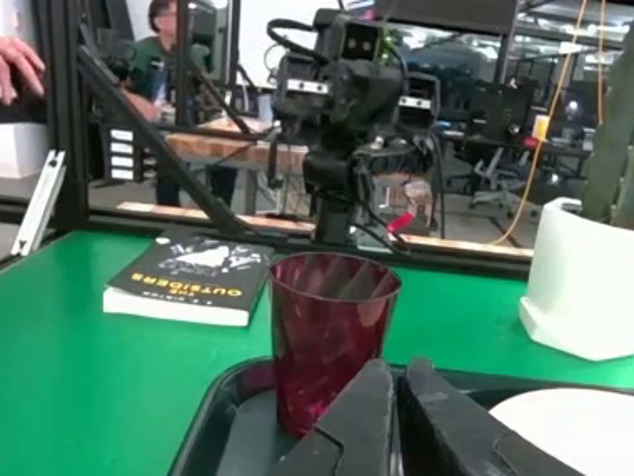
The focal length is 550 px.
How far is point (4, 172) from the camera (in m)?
4.00
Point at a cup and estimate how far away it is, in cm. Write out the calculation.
Position in the image: (344, 333)
Opposite edges: (272, 344), (382, 344)
Size in pixels = 382 - 272 = 110 px
True size: about 7.4 cm
Depth = focal length * true size / size in pixels = 550 * 7.4 / 110 = 37.0 cm
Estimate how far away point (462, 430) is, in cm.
7.4
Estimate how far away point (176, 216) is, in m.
0.83
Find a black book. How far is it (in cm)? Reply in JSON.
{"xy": [192, 281], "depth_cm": 59.1}
